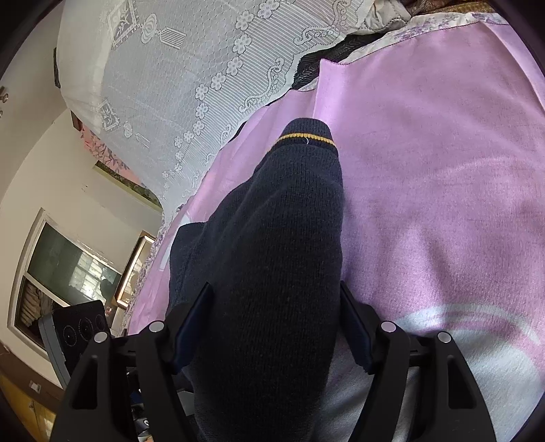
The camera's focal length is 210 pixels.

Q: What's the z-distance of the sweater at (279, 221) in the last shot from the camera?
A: Approximately 10.0 centimetres.
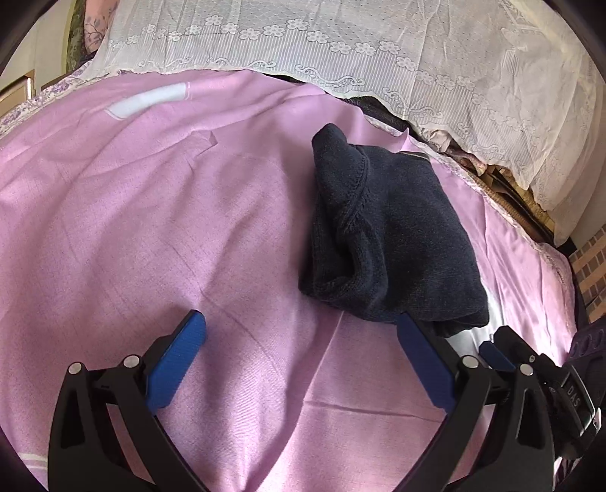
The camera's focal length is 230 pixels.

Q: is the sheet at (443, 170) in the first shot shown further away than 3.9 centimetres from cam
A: Yes.
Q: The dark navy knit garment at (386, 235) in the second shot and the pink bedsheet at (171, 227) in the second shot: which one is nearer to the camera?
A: Going with the pink bedsheet.
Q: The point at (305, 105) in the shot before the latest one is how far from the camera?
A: 27.7 centimetres or so.
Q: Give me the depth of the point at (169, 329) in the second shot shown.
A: 9.7 centimetres, roughly.
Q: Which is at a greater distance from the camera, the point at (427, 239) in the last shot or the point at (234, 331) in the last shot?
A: Looks like the point at (427, 239) in the last shot.
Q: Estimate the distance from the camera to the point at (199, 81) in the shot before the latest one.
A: Approximately 41.6 centimetres.
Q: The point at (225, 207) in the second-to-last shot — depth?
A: About 16.9 centimetres.
